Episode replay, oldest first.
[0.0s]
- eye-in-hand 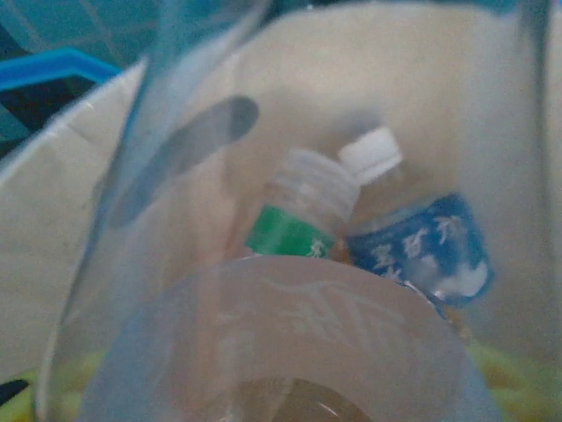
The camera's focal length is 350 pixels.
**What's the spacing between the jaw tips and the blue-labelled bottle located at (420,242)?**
That's about 0.090 m.

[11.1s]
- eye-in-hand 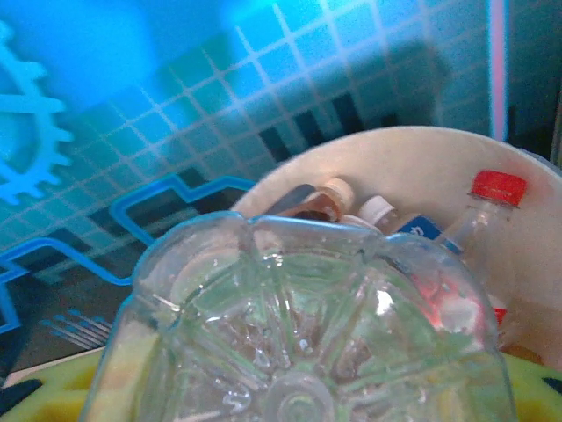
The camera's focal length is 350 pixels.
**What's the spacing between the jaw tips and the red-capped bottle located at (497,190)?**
It measures 0.183 m.

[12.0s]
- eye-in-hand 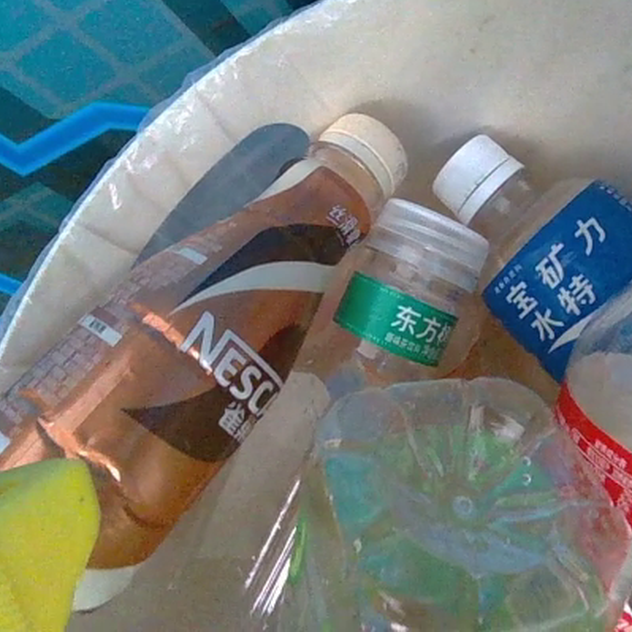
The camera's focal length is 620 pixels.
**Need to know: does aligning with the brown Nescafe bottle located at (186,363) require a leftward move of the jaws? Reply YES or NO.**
YES

